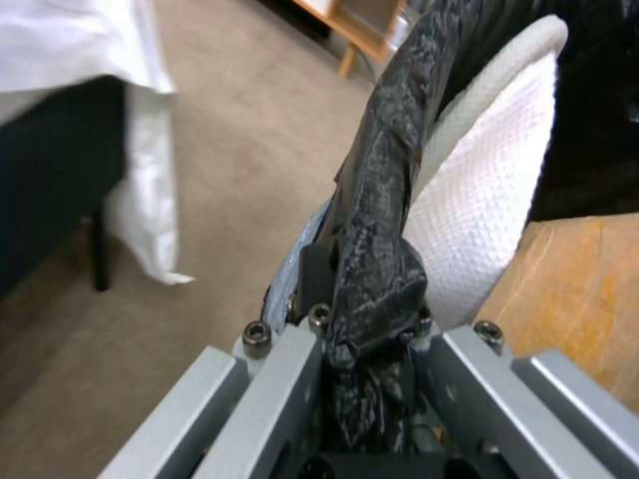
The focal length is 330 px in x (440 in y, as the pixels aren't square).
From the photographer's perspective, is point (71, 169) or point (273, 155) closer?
point (71, 169)

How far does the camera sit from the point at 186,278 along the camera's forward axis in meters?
0.63

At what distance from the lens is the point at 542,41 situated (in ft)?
0.39

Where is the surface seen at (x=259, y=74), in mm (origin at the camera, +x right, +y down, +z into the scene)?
(-233, -473, 1255)

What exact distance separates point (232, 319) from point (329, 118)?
32.38 inches

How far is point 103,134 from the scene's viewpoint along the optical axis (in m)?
0.41

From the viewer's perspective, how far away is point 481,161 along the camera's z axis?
0.406ft

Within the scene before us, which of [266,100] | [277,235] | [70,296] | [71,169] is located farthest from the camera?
[266,100]

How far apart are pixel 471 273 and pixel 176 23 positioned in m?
1.37

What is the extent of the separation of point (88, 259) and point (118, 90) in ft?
1.04

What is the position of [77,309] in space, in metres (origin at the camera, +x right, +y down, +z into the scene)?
(-0.417, 0.093, 0.551)

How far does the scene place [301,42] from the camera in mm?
1600

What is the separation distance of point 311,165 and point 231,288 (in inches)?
18.72

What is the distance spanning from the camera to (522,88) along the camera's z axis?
120 millimetres

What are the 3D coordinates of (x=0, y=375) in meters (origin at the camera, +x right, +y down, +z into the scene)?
(-0.461, 0.150, 0.464)

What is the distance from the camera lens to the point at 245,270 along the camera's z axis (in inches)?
28.80

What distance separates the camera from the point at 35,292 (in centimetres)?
53.8

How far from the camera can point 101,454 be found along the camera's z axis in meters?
0.46

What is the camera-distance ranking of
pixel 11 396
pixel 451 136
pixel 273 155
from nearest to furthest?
pixel 451 136, pixel 11 396, pixel 273 155

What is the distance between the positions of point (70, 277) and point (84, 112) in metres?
0.32

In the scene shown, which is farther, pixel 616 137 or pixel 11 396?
pixel 11 396

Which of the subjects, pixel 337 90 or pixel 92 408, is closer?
pixel 92 408

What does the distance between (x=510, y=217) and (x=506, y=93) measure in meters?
0.04
